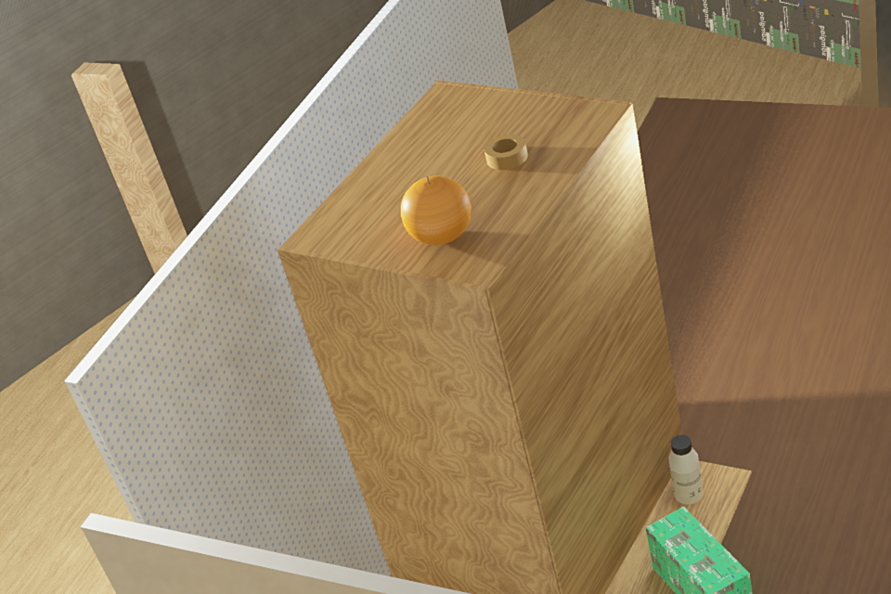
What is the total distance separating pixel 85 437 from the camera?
13.048 ft

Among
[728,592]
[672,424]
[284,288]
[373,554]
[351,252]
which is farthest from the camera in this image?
[373,554]

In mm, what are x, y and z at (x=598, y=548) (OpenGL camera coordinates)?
(214, -354, -2040)

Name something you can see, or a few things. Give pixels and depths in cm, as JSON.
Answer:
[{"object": "bottle", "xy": [685, 471], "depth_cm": 214.5}]

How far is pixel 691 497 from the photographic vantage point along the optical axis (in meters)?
2.179

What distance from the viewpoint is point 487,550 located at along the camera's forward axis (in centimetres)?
198.4

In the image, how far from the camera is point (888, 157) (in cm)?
276.1

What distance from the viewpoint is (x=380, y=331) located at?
70.51 inches

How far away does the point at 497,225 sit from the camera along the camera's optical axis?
1734 millimetres

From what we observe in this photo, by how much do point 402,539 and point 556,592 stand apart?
0.811 feet

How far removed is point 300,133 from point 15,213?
1.874 meters

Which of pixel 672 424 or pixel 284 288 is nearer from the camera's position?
pixel 672 424

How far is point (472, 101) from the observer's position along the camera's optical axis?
1.971 m

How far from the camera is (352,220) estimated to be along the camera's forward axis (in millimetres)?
1808

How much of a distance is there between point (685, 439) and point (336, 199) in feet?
2.167

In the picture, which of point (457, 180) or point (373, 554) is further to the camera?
point (373, 554)

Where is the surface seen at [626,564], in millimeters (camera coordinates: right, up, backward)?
(264, -391, -2123)

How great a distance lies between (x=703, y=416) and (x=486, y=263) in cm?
77.8
